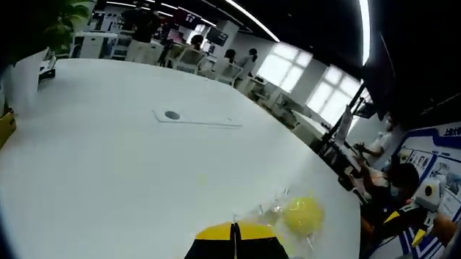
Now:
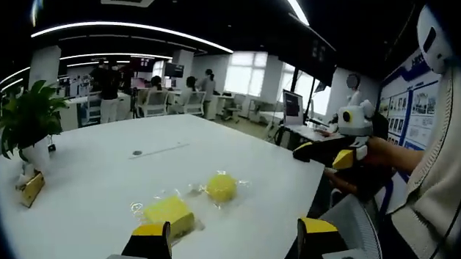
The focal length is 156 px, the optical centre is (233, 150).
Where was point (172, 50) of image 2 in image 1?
[218, 19]
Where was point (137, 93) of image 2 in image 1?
[171, 46]
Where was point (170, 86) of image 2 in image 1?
[207, 50]
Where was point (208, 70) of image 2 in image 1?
[253, 50]
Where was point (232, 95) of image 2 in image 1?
[264, 82]
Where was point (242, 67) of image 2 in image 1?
[282, 59]
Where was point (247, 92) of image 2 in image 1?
[279, 85]
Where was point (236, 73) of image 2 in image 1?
[274, 63]
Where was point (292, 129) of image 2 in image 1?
[340, 149]
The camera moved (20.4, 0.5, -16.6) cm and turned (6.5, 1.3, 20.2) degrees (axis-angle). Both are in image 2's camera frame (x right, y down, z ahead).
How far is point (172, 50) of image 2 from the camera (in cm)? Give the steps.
Same point in image 1: (218, 19)
Lens distortion: too large to triangulate
Depth by eye ~ 546.2 cm
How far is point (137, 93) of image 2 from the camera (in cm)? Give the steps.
Same point in image 1: (171, 46)
Lens distortion: too large to triangulate
Depth by eye ~ 260.6 cm
